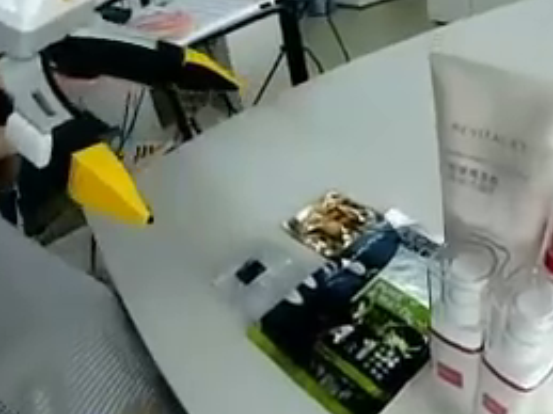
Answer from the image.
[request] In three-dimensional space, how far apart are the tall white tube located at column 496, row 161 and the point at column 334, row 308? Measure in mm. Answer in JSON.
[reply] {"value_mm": 184}
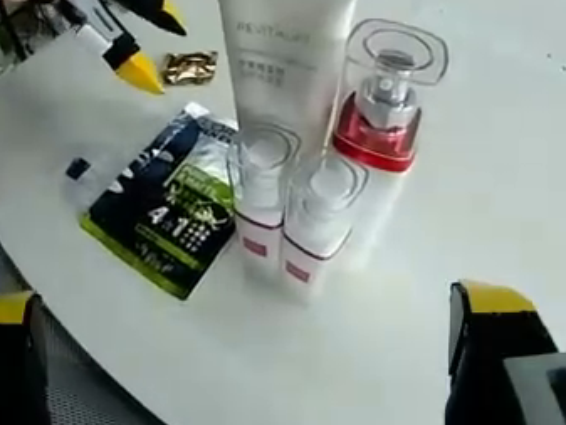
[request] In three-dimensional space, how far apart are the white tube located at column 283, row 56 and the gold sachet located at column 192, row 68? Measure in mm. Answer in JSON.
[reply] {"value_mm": 268}
